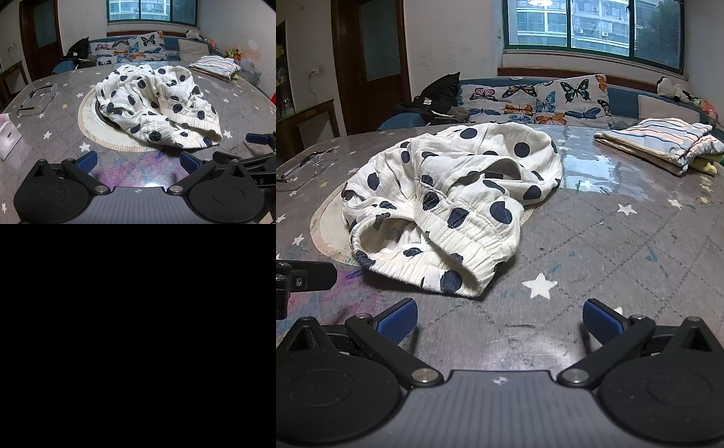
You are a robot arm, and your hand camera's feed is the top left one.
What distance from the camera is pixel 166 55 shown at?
172.6cm

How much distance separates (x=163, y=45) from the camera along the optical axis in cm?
167.0

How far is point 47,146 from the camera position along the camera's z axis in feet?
0.652

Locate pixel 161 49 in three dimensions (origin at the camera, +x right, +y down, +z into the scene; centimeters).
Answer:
(35.1, -108.2, 168.4)

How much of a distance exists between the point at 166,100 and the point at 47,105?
12.87 inches

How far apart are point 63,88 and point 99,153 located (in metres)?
0.327

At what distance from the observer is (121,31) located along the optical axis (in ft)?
6.200

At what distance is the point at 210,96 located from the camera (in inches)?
12.87

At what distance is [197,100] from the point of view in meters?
0.226

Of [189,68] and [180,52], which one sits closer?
[189,68]

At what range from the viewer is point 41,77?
1871 millimetres

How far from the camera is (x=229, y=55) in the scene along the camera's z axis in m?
1.433

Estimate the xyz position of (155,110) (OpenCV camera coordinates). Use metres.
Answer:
(0.038, -0.023, 0.273)

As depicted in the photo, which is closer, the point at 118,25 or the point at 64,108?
the point at 64,108

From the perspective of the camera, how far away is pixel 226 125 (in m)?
0.239

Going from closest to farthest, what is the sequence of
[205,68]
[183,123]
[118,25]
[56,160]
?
[56,160] → [183,123] → [205,68] → [118,25]

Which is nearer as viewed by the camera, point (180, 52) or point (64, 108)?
point (64, 108)

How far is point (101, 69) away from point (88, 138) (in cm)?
38.5

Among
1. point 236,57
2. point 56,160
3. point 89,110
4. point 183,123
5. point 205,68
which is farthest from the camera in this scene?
point 236,57

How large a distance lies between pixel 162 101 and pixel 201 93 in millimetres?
115

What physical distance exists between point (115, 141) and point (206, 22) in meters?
2.953

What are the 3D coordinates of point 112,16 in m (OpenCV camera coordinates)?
(-0.528, -2.141, 1.912)

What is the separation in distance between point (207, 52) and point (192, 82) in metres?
2.020
